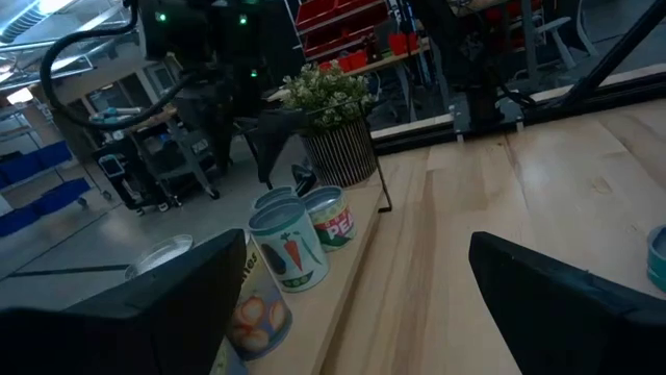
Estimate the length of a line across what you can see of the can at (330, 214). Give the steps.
Real span: about 8.0 cm
Opposite edges: (320, 187), (343, 246)
Apparent span = sqrt((343 - 320)^2 + (246 - 187)^2) = 63 px
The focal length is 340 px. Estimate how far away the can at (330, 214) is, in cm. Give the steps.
Distance = focal length * real span / apparent span = 340 * 8.0 / 63 = 43.2 cm
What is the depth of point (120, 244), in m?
3.296
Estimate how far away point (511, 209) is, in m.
0.434
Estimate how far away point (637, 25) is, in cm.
54.1
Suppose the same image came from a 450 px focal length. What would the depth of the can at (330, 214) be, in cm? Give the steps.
Distance = focal length * real span / apparent span = 450 * 8.0 / 63 = 57.1 cm
